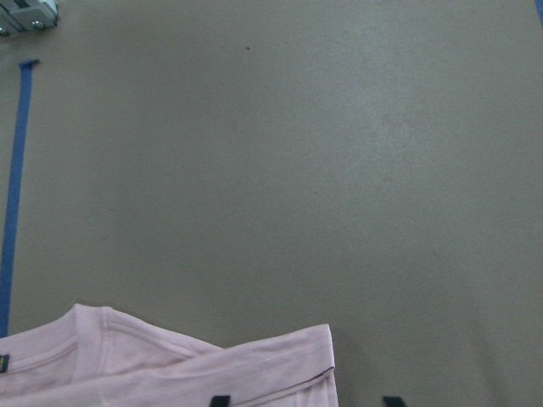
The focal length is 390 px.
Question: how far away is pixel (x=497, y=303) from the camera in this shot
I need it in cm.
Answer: 23.3

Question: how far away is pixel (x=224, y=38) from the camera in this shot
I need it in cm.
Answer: 30.9

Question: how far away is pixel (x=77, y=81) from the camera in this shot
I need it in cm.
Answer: 31.5

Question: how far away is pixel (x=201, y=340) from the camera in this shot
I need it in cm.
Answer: 24.9

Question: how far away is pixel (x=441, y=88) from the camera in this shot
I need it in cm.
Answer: 27.4

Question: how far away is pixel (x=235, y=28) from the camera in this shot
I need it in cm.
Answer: 31.0

